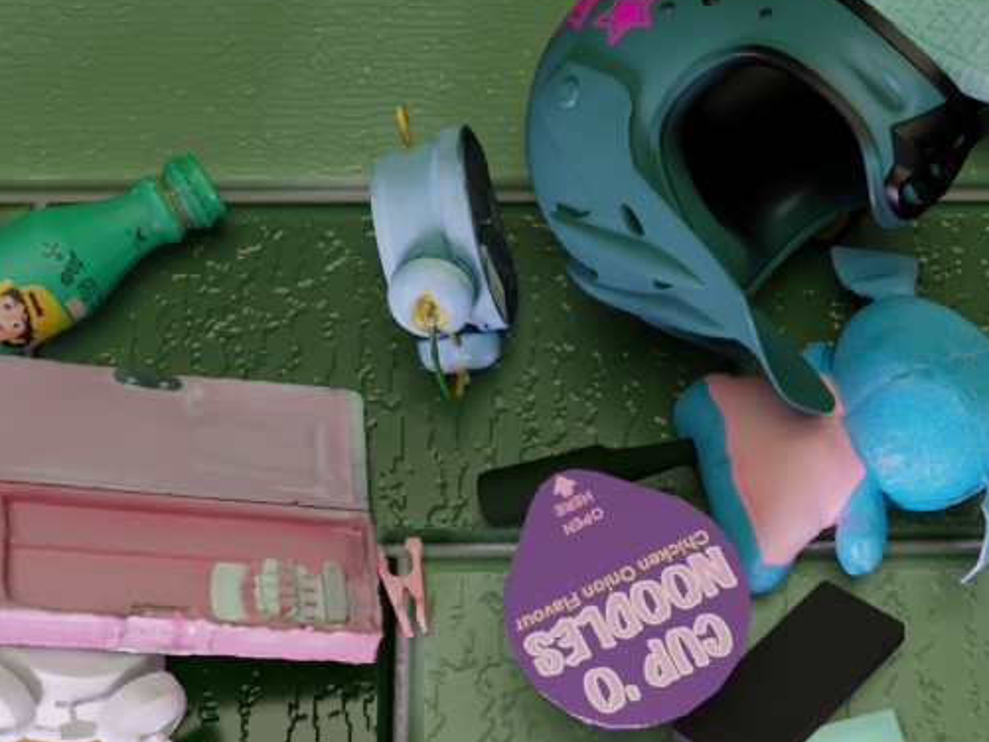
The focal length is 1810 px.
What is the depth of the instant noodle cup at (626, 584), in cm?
94.9
